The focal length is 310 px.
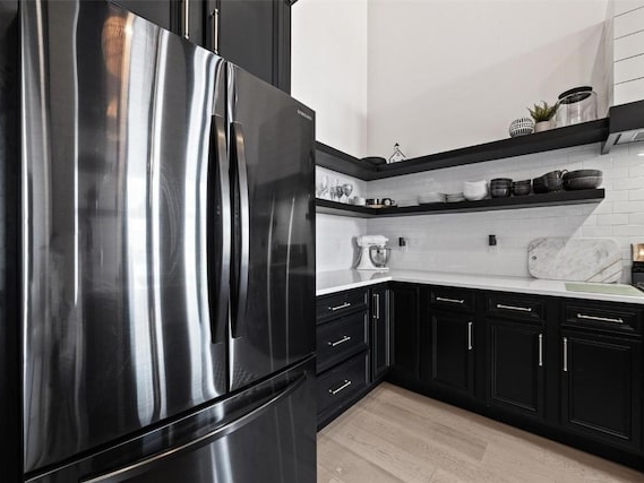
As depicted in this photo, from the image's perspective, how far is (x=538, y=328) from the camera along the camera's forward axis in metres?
1.85

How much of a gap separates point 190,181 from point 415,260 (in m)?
2.51

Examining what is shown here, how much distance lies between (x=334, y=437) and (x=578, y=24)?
345cm

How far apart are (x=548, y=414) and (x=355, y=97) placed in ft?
10.3

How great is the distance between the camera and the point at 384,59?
10.9 ft

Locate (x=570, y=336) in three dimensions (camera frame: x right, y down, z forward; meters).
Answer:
(1.45, 0.55, 1.75)

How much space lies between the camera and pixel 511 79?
257 centimetres

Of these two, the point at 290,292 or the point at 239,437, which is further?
the point at 290,292

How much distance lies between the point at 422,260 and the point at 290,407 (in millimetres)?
2127

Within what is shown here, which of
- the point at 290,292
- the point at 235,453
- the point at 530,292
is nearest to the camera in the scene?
the point at 235,453

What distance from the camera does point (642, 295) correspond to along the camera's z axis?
1.57 metres

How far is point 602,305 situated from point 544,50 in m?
2.06

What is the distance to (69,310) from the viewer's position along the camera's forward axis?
28.2 inches

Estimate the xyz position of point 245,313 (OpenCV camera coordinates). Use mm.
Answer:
(-260, 246, 1048)

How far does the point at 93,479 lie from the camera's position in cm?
75

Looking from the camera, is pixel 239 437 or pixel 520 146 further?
pixel 520 146

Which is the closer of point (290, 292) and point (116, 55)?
point (116, 55)

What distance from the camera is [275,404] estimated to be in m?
1.14

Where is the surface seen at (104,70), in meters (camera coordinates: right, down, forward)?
(-0.53, -0.42, 0.77)

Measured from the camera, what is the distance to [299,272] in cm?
131

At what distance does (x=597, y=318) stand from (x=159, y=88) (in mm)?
2306

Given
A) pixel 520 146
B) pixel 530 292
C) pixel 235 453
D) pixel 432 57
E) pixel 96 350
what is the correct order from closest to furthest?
1. pixel 96 350
2. pixel 235 453
3. pixel 530 292
4. pixel 520 146
5. pixel 432 57

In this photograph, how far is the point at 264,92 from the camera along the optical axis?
3.75 feet
